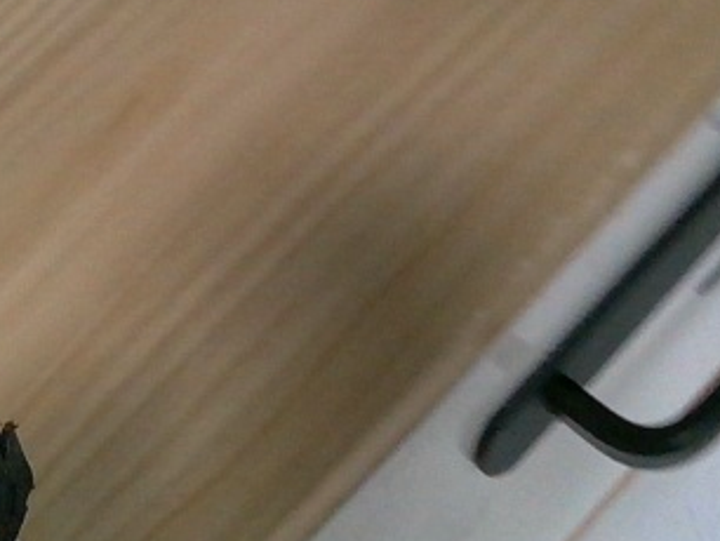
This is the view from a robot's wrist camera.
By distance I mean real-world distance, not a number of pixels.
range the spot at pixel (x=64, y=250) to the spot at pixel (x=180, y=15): 67 millimetres
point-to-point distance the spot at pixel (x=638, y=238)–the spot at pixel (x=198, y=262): 90 millimetres
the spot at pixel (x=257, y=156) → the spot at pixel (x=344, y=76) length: 26 millimetres
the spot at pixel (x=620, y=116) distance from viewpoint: 182 millimetres
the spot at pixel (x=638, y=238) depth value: 191 millimetres
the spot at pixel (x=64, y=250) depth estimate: 208 millimetres
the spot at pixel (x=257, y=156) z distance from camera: 204 millimetres
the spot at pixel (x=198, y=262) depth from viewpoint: 196 millimetres
